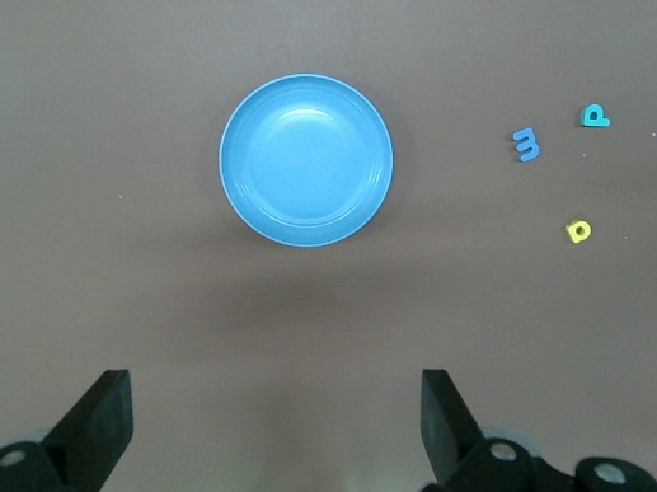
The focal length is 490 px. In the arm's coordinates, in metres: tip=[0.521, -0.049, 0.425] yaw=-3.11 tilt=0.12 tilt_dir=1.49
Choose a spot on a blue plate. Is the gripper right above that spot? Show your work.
Blue plate: pixel (305, 162)
Spot straight below the gripper: (304, 173)
Offset right in the image ≈ 0.001 m
Offset up in the image ≈ 0.013 m
Image right, in the arm's axes = (cos(yaw), sin(yaw)) = (cos(-3.11), sin(-3.11)) = (-1.000, -0.032)
Image up, in the arm's axes = (-sin(yaw), cos(yaw)) = (0.032, -1.000)
Move = offset right × image right + offset up × image up = 0.001 × (-1.000, -0.032) + 0.013 × (0.032, -1.000) = (-0.001, -0.013) m
Goal = tip + move = (0.521, -0.049) + (-0.001, -0.013) = (0.520, -0.062) m
Length of the move = √((-0.001)² + (-0.013)²) = 0.013 m
Lined up (within 0.02 m)? 0.013 < 0.02, so yes
